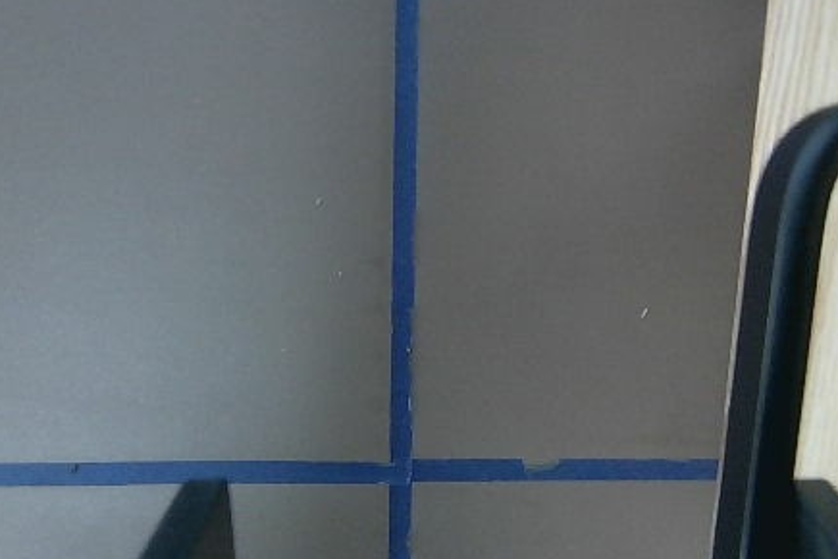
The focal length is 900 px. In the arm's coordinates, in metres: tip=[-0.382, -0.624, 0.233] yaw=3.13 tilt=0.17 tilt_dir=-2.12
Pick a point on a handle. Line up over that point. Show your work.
Handle: pixel (758, 405)
Spot straight below the gripper: (429, 342)
Offset right in the image ≈ 0.035 m
Offset up in the image ≈ 0.021 m (measured parallel to the ground, though from here the point appears below the landing spot)
Image right, in the arm's axes = (cos(yaw), sin(yaw)) = (cos(3.13), sin(3.13)) = (-1.000, 0.012)
Image up, in the arm's axes = (-sin(yaw), cos(yaw)) = (-0.012, -1.000)
Move = offset right × image right + offset up × image up = 0.035 × (-1.000, 0.012) + 0.021 × (-0.012, -1.000) = (-0.035, -0.021) m
Goal = tip + move = (-0.382, -0.624) + (-0.035, -0.021) = (-0.417, -0.645) m
Length of the move = √((-0.035)² + (-0.021)²) = 0.041 m
Lined up before moving (within 0.02 m)? 0.041 ≥ 0.02, so no
